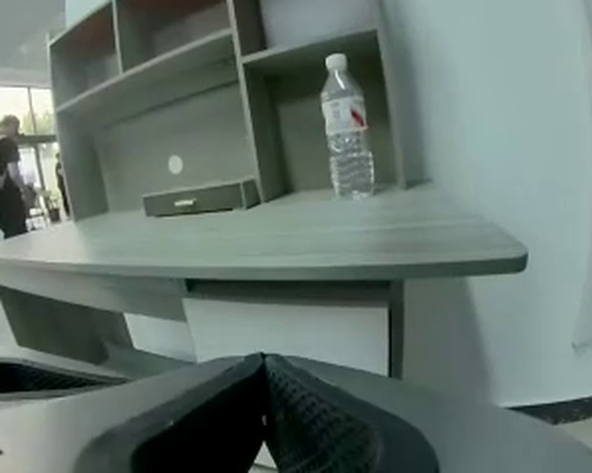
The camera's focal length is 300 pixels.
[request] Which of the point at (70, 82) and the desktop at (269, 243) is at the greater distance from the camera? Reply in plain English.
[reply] The more distant is the point at (70, 82).
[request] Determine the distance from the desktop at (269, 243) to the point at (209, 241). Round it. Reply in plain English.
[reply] About 8 centimetres, straight-line.
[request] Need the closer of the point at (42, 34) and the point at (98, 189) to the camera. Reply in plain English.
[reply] The point at (98, 189) is closest.
